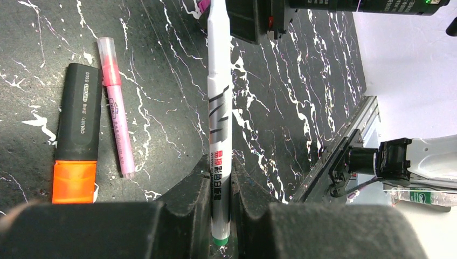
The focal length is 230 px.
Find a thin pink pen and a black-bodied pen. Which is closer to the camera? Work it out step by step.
Thin pink pen: pixel (118, 113), depth ≈ 19.5 cm
Black-bodied pen: pixel (78, 121), depth ≈ 17.1 cm
Depths: 17.1 < 19.5
Closer: black-bodied pen
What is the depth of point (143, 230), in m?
0.031
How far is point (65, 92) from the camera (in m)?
0.171
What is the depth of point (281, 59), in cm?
37.8
